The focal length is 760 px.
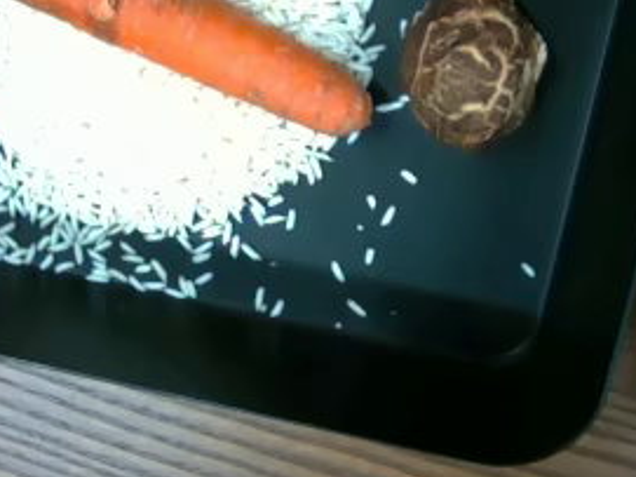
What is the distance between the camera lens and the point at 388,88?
20.8 centimetres

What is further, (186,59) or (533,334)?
(533,334)

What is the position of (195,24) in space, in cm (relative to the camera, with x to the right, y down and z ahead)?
(-3.0, -5.3, 18.6)

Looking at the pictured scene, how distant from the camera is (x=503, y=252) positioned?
0.22 meters

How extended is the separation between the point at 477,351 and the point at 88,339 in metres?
0.11

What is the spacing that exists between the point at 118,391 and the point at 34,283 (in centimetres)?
4.4

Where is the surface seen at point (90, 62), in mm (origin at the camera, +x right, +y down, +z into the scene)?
(-65, -50, 217)

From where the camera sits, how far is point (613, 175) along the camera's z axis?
19.1 centimetres

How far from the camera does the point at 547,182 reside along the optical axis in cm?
21.1

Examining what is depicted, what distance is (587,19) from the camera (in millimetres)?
198

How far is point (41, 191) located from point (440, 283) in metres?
0.12

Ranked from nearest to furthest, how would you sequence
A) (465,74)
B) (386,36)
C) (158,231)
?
(465,74) < (386,36) < (158,231)

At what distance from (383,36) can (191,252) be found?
3.34 inches

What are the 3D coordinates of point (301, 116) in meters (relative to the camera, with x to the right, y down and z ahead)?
(-0.004, -0.032, 0.195)

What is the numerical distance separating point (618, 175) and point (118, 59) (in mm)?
140

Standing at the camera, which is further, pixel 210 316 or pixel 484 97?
pixel 210 316

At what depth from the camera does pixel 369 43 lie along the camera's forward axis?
0.20 m

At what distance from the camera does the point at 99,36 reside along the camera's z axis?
19.1 cm

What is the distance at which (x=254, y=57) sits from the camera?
0.618ft

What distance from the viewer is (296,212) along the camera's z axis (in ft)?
0.73

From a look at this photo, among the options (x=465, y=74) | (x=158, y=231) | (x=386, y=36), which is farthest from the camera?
(x=158, y=231)

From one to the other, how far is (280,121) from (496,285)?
7.8 cm
